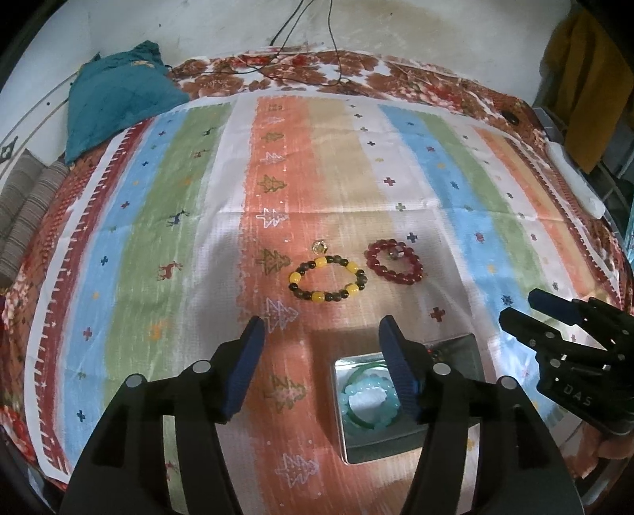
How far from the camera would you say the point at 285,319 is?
0.808 feet

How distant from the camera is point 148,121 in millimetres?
442

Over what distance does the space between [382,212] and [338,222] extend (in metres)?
0.070

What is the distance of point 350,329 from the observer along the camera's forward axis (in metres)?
0.252

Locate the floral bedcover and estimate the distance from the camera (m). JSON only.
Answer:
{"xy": [317, 75], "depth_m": 0.595}

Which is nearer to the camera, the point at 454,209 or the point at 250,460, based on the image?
the point at 250,460

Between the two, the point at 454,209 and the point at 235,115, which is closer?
the point at 454,209

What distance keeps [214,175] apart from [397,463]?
0.460 meters

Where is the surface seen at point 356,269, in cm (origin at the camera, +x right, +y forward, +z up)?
(4.2, 29.0, -1.0)

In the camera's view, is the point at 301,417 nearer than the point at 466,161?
Yes

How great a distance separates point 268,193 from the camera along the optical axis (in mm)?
338

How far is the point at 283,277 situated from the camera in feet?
0.896

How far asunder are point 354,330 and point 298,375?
0.251 feet

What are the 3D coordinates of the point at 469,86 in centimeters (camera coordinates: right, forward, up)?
(63.4, 69.3, 74.6)

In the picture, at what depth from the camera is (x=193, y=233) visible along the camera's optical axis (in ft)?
0.954

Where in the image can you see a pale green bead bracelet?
[367,400]

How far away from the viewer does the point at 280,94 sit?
1.696 ft

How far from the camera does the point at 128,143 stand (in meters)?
0.396

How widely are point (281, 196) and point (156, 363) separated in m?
0.272
